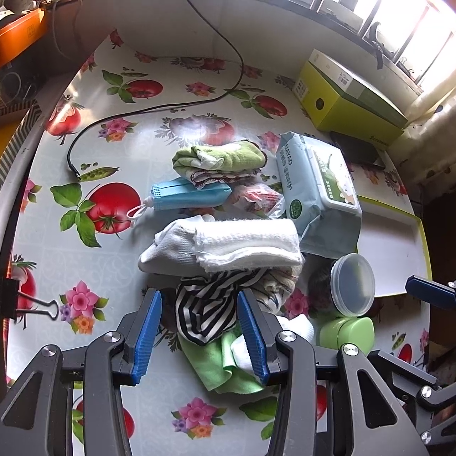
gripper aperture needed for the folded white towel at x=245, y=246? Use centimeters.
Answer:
4
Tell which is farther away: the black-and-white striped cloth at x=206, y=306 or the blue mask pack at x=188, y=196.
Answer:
blue mask pack
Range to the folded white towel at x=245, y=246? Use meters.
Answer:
0.19
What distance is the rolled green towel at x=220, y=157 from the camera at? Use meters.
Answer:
0.21
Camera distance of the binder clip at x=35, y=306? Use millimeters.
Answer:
196
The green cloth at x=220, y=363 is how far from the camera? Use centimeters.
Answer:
18
